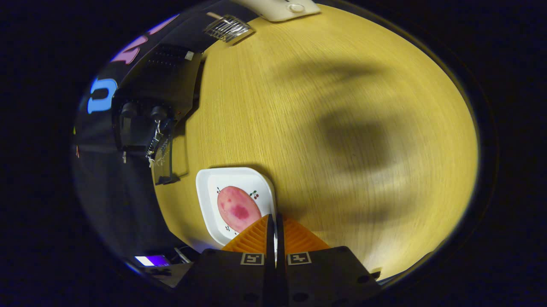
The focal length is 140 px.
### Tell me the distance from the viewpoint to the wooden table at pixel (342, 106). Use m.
0.124

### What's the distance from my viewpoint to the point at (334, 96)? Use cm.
12.7

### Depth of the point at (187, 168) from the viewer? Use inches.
10.0

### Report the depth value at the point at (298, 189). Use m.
0.144

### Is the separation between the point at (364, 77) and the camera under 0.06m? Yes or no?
No.

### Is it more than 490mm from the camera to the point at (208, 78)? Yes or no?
No.

